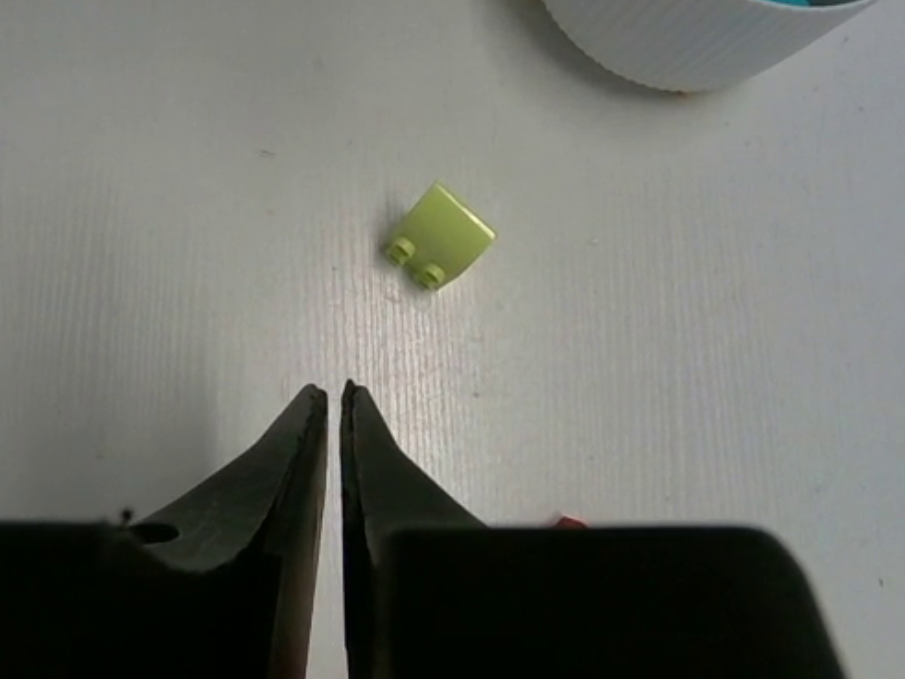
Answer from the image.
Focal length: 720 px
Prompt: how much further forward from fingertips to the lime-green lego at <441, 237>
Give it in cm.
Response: 12.1

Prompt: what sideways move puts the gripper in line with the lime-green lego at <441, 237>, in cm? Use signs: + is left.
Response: -3.5

